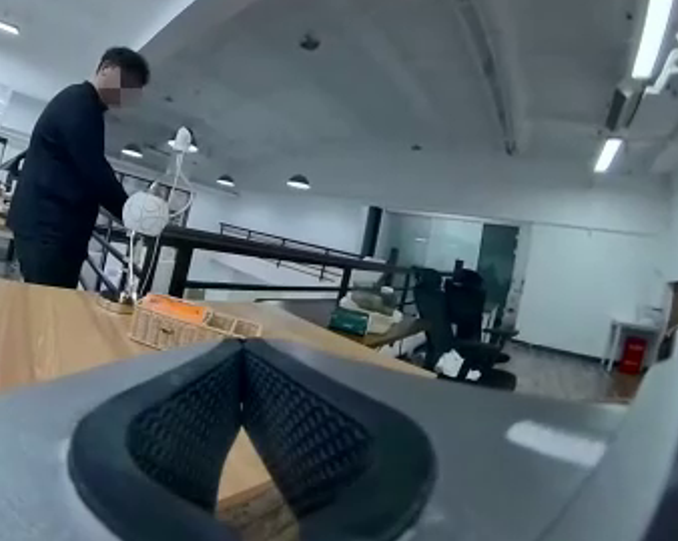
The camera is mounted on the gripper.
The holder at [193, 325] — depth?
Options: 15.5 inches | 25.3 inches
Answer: 25.3 inches
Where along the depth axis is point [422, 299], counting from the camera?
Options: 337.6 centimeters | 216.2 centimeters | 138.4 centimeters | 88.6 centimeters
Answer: 216.2 centimeters
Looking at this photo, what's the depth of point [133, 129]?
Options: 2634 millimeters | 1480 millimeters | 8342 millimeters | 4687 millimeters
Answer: 4687 millimeters
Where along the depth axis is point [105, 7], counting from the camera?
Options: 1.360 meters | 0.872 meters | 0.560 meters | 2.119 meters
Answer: 2.119 meters
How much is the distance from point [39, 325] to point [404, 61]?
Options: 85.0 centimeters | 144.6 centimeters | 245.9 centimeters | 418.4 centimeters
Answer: 418.4 centimeters
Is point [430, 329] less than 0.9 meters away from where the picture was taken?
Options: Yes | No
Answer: No
